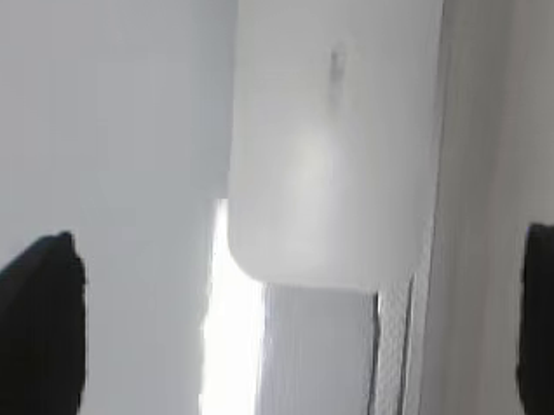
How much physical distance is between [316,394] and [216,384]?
3.5 centimetres

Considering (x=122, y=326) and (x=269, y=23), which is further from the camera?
(x=122, y=326)

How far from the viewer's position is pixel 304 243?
28.1 cm

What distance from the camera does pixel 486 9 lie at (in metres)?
0.28

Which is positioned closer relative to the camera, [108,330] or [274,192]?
[274,192]

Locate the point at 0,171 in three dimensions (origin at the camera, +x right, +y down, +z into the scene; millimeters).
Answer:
(-95, -13, 299)

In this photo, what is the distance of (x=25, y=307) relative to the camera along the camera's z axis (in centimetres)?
9.9

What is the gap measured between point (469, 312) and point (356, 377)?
0.152 ft

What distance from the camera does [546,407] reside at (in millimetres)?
113

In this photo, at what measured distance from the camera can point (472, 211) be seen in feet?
0.98

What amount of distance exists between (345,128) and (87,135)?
90 millimetres

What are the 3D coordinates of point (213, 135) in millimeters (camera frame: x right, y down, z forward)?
(-22, -25, 292)

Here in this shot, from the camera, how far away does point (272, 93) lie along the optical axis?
0.897ft

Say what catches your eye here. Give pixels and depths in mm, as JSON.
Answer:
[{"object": "eraser", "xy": [338, 75], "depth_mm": 270}]

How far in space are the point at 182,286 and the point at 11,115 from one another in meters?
0.08

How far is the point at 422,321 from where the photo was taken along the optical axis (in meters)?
0.30

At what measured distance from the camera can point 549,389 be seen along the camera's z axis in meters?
0.11
